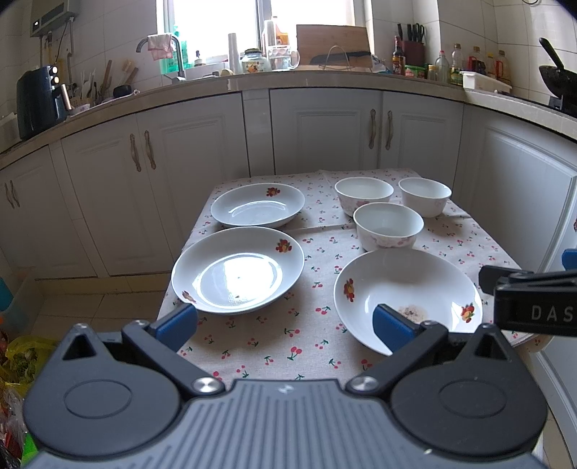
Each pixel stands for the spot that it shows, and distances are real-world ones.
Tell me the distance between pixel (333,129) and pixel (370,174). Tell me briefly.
Approximately 26.5 centimeters.
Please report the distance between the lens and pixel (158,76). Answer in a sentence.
It's roughly 105.4 centimeters from the lens.
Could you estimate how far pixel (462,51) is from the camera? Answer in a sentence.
I'd say 80.9 centimeters.
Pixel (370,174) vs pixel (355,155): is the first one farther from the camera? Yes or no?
No
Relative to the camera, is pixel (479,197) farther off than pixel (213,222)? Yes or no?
Yes
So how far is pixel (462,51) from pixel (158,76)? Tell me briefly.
149.4 centimeters or so.
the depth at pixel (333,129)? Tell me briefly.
Roughly 84.8 centimeters from the viewpoint.
